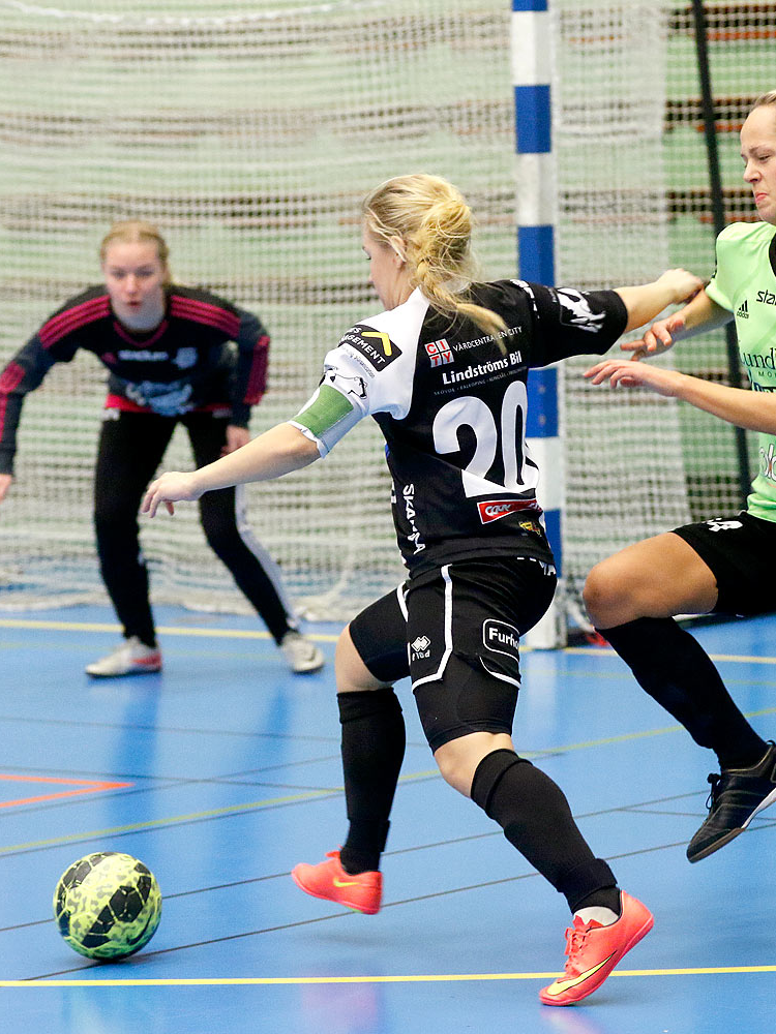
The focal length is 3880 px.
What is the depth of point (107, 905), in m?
7.281
